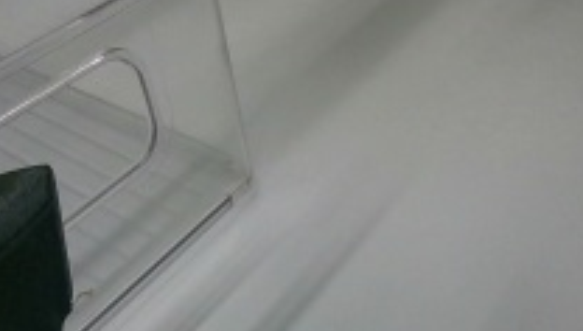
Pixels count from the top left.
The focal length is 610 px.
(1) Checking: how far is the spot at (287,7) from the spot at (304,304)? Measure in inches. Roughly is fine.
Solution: I get 7 inches.
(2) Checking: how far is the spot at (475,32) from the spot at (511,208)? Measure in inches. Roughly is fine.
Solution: I get 4 inches.
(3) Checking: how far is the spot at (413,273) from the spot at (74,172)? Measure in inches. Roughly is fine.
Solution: I get 5 inches.
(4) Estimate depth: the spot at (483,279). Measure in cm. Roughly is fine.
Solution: That's 16 centimetres.
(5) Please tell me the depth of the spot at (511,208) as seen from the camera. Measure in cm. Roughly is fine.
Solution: That's 18 centimetres.
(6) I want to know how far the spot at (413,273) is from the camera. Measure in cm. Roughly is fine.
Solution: 17 centimetres, roughly.
